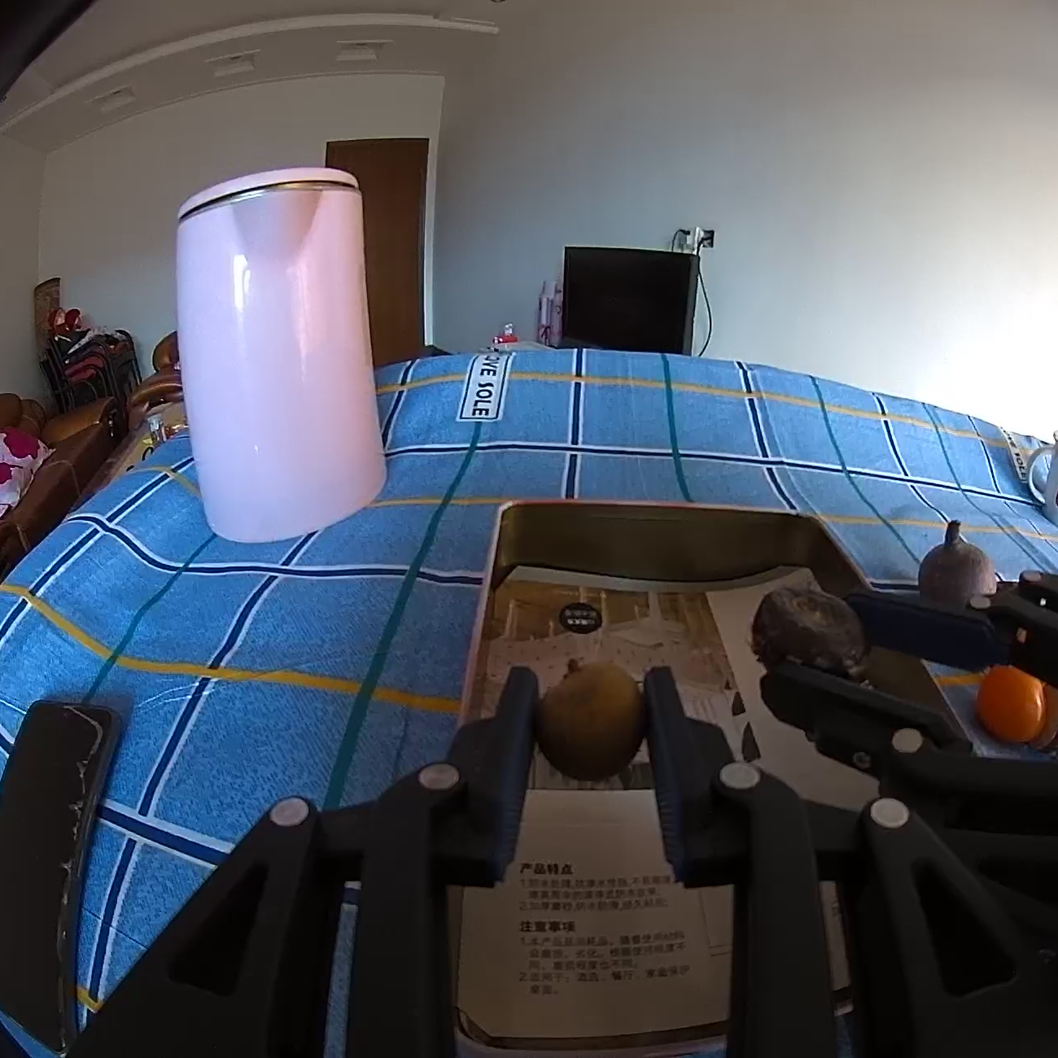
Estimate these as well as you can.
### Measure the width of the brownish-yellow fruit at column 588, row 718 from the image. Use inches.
I'd put it at 1.0 inches.

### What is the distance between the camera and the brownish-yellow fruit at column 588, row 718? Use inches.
4.0 inches, roughly.

